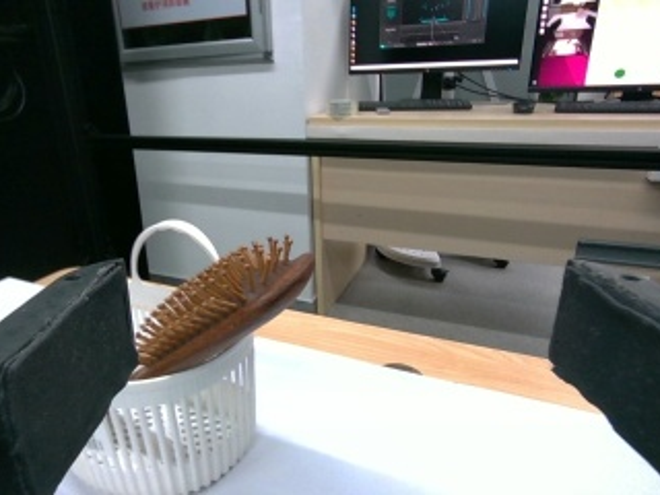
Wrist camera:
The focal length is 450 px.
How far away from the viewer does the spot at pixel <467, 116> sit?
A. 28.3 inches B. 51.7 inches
B
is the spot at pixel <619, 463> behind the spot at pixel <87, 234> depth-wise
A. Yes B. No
B
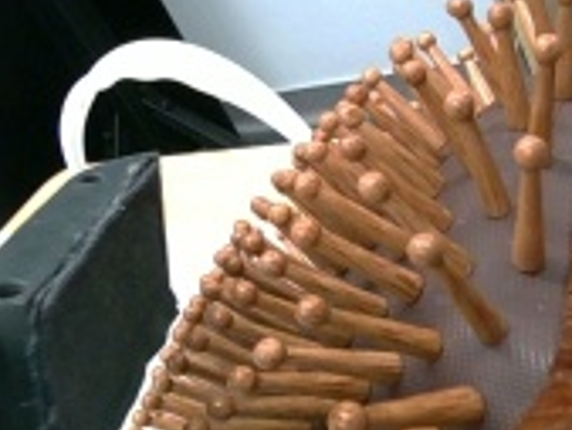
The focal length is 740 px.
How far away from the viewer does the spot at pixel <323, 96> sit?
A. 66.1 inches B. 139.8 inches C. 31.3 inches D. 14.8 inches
A
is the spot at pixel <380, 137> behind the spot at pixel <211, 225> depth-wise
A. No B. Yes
A
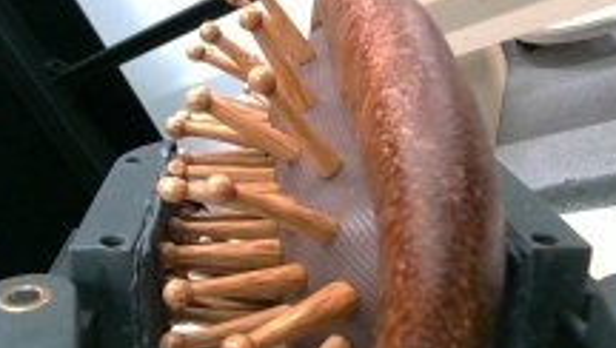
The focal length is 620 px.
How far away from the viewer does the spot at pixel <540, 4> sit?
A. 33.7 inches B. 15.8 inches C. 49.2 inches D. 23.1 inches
C
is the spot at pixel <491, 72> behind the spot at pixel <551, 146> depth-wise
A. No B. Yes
B
